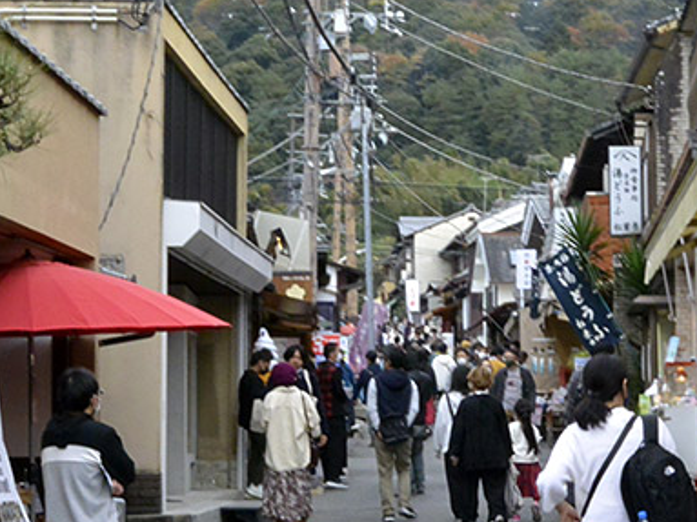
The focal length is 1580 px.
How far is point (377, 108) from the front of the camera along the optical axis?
1756 inches

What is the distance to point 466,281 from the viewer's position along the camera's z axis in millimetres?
72759

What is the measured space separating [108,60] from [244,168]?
670cm

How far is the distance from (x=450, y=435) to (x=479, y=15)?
32.6m

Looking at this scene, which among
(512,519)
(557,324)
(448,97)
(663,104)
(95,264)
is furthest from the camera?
(448,97)

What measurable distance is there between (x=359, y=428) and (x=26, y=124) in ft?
105

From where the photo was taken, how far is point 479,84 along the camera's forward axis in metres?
51.3

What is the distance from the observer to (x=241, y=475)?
813 inches

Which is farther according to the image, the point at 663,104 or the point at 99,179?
the point at 663,104

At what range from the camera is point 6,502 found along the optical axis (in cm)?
944

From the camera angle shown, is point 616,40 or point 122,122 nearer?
point 122,122

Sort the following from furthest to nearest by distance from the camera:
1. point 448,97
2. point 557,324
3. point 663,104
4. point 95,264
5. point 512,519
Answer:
point 448,97
point 557,324
point 663,104
point 512,519
point 95,264

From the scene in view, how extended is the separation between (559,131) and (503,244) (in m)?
7.62

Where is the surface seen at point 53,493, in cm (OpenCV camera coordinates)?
(-166, 132, 905)

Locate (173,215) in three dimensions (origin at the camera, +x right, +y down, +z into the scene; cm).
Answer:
(-182, -47, 1657)

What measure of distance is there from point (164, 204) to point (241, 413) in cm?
353

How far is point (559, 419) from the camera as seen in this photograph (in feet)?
108

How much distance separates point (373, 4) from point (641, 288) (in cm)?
2522

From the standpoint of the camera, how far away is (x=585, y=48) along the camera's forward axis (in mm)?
46114

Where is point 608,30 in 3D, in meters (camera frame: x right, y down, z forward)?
(7.68, -6.83, 46.29)

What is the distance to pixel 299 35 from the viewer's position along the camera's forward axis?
19.2m

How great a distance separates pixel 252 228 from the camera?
1012 inches

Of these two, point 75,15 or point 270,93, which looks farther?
point 270,93
